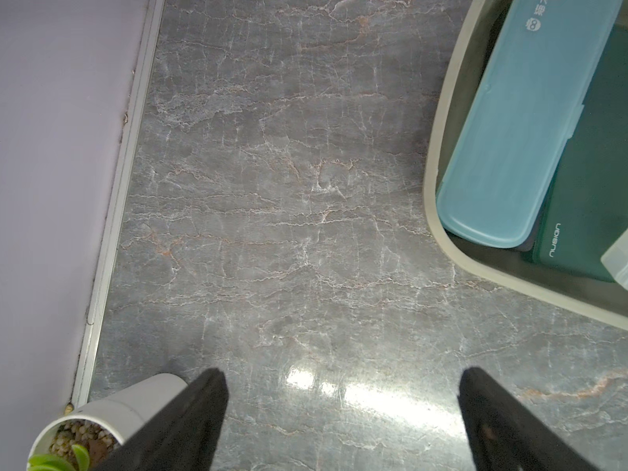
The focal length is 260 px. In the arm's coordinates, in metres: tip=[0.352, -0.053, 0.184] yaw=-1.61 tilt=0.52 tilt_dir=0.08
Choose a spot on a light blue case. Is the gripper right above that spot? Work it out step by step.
Light blue case: at (526, 106)
Where the gripper would land: (348, 293)
Gap right in the image ≈ 0.141 m
Gap up in the image ≈ 0.148 m
Image right, in the arm's axes = (cos(yaw), sin(yaw)) = (cos(-1.61), sin(-1.61)) = (-0.039, -0.999)
Image up, in the arm's axes = (-sin(yaw), cos(yaw)) = (0.999, -0.039)
Move = gap right × image right + gap up × image up = 0.141 × (-0.039, -0.999) + 0.148 × (0.999, -0.039) = (0.142, -0.147) m
New position = tip + move = (0.352, -0.053) + (0.142, -0.147) = (0.494, -0.200) m
Distance to move = √(0.142² + (-0.147)²) = 0.204 m
Lined up (within 0.02 m)? 0.204 ≥ 0.02, so no
